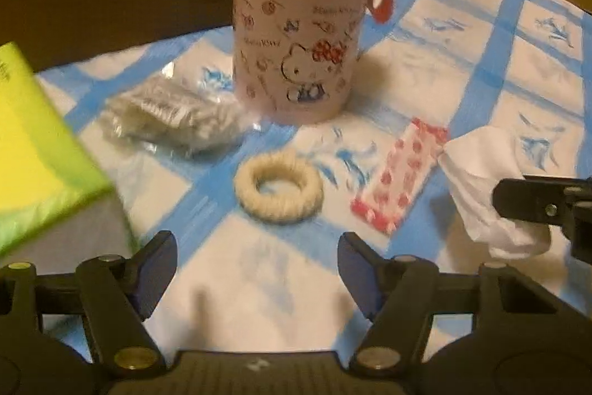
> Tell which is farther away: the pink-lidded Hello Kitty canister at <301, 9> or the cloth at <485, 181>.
The pink-lidded Hello Kitty canister is further.
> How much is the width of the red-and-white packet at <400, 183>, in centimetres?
It's about 2.8 centimetres across.
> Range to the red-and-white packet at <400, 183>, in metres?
Somewhere near 0.242 metres.
